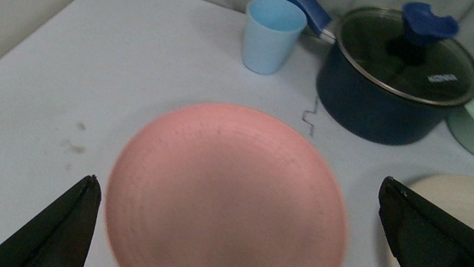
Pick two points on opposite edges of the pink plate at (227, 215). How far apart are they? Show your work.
Actual span: about 22.8 cm
Edge pixels: (106, 206), (344, 206)
Span in pixels = 344 - 106 = 238 px
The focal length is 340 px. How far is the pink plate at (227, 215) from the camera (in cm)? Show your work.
Depth = focal length * actual span / span in pixels = 340 * 22.8 / 238 = 32.6 cm
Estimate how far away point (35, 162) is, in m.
0.360
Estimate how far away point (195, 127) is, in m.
0.400
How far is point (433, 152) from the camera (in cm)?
43.2
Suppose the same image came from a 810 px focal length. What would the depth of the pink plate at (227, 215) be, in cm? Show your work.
Depth = focal length * actual span / span in pixels = 810 * 22.8 / 238 = 77.6 cm
